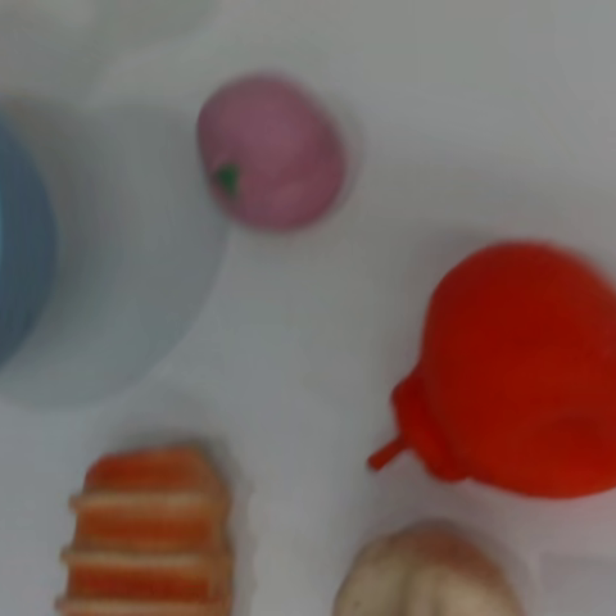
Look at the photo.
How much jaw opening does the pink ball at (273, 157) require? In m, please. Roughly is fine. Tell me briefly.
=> It measures about 0.06 m.
